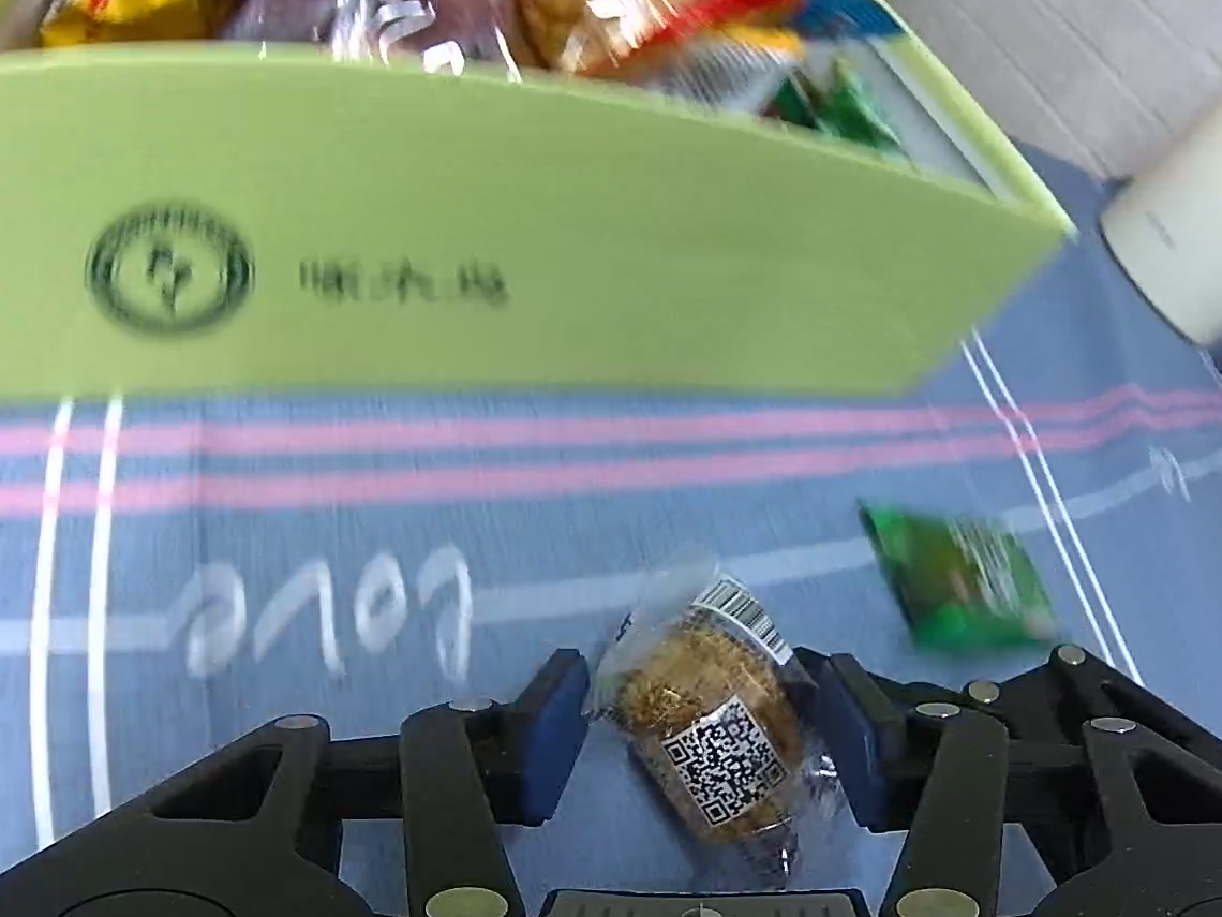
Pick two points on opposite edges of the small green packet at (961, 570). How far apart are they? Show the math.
True size ~ 4.0 cm
Endpoints: (894, 598), (1022, 546)
Size in pixels = sqrt((1022 - 894)**2 + (598 - 546)**2) = 138 px
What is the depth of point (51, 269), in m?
0.110
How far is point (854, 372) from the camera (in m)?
0.248
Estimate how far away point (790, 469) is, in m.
0.236
